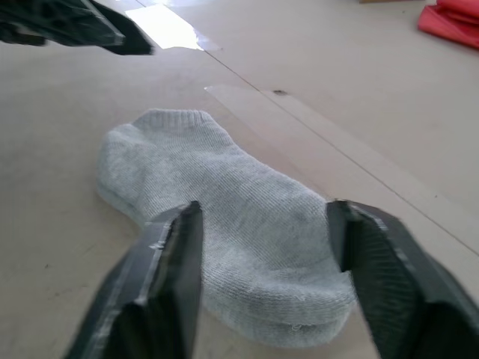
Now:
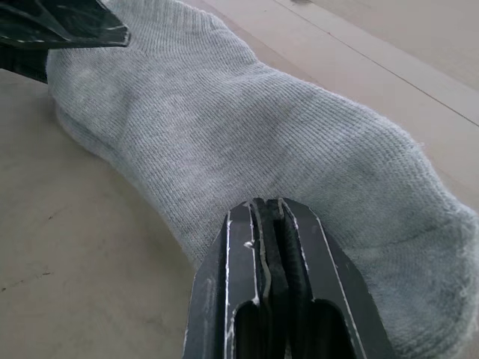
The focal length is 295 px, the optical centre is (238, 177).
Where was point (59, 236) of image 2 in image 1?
[94, 261]
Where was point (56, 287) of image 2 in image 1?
[91, 295]
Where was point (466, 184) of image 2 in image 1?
hidden
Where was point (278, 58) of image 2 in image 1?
[257, 138]
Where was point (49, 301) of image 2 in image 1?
[86, 304]
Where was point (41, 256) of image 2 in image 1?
[82, 274]
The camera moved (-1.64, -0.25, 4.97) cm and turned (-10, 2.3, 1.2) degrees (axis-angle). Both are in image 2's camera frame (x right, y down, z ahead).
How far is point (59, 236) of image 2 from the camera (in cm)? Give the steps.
In image 1: (94, 261)
Lens distortion: small
With the camera's turn undone = (94, 261) rotated by (10, -2.3, -1.2) degrees = (86, 212)
Disparity in x = 86 - 59 = 27 px
Pixels from centre = 86 - 238 = -152 px
Depth = (focal length * move right - pixels from centre * move ahead) / disparity = (295 * (-1.64) - (-152) * 4.97) / 27 = (-483.8 - (-755.44)) / 27 = 271.64 / 27 = 10.1 cm
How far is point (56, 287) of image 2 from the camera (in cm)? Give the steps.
In image 1: (91, 295)
Lens distortion: small
With the camera's turn undone = (91, 295) rotated by (10, -2.3, -1.2) degrees = (86, 243)
Disparity in y = 243 - 287 = -44 px
Pixels from centre = 243 - 177 = 66 px
Depth = (focal length * move down - pixels from centre * move ahead) / disparity = (295 * (-0.25) - 66 * 4.97) / (-44) = (-73.75 - 328.02) / (-44) = -401.77 / (-44) = 9.1 cm
